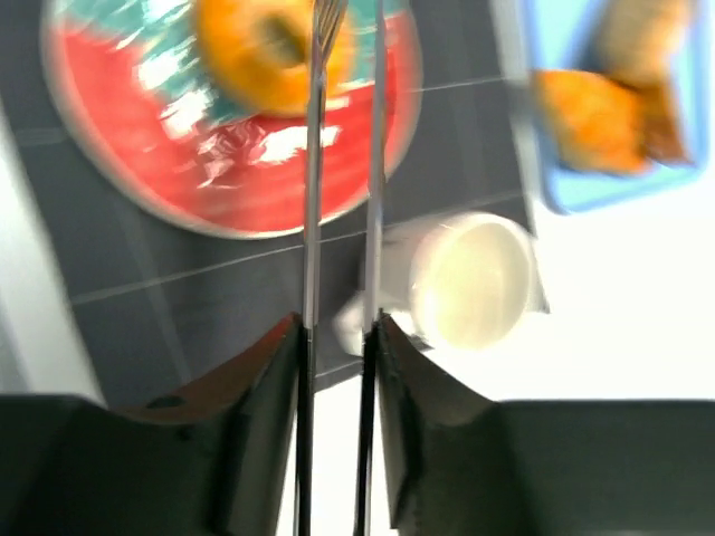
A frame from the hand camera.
closer to camera (pixel (663,231) vs the white mug at (469,279)):
the white mug at (469,279)
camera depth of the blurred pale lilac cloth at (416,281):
not found
range to pixel (530,299):
255 mm
